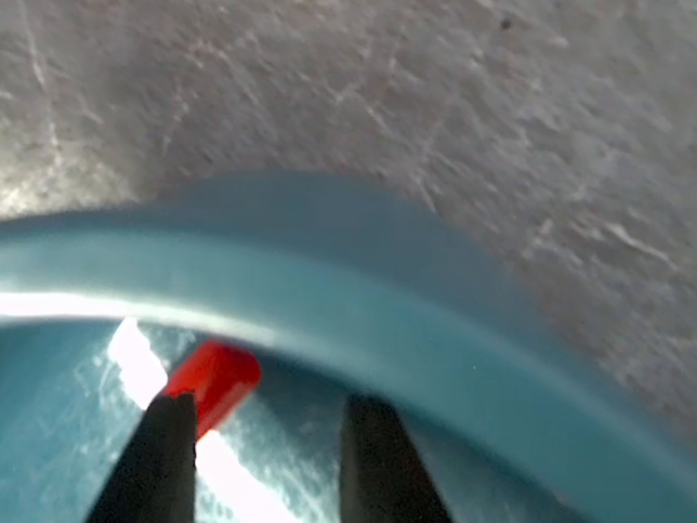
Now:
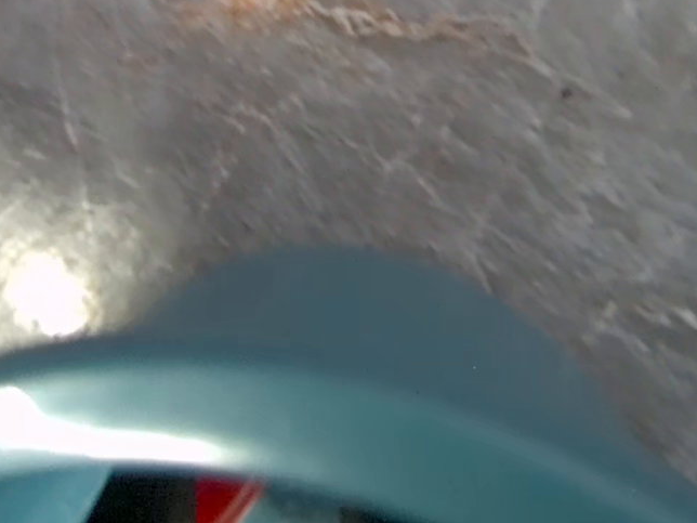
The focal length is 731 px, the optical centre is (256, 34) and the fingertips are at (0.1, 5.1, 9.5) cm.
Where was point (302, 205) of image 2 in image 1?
[259, 136]
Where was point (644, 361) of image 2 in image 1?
[578, 273]
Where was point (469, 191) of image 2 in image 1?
[415, 119]
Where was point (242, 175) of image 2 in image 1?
[202, 110]
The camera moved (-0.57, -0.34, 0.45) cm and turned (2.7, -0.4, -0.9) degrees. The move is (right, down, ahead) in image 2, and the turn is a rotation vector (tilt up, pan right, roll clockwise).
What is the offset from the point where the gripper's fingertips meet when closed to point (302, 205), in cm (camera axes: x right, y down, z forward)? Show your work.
In image 1: (259, 136)
Lens distortion: small
With the camera's turn undone = (259, 136) rotated by (-2.7, 0.4, 0.9) degrees = (262, 171)
Parallax in x = 262 − 302 = -40 px
Pixels from centre = 262 − 256 = 6 px
Depth = (focal length × move right − pixels from centre × move ahead) / parallax = (731 × (-0.57) − 6 × 0.45) / (-40) = (-416.67 − 2.7) / (-40) = -419.37 / (-40) = 10.5 cm
Right of the camera ≈ 0.7 cm
Down from the camera ≈ 2.3 cm
From the fingertips = (right, down, depth) − fingertips = (0.7, 2.3, 10.5) − (0.1, 5.1, 9.5) = (0.6, -2.8, 1.0) cm
Between the fingers? no
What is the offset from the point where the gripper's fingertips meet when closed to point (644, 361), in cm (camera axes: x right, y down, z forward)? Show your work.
In image 1: (578, 273)
Lens distortion: small
With the camera's turn undone = (578, 273) rotated by (-2.7, 0.4, 0.9) degrees = (586, 318)
Parallax in x = 586 − 644 = -58 px
Pixels from centre = 586 − 256 = 330 px
Depth = (focal length × move right − pixels from centre × move ahead) / parallax = (731 × (-0.57) − 330 × 0.45) / (-58) = (-416.67 − 148.5) / (-58) = -565.17 / (-58) = 9.7 cm
Right of the camera ≈ 5.2 cm
Down from the camera ≈ 4.1 cm
From the fingertips = (right, down, depth) − fingertips = (5.2, 4.1, 9.7) − (0.1, 5.1, 9.5) = (5.1, -1.0, 0.2) cm
Between the fingers? no
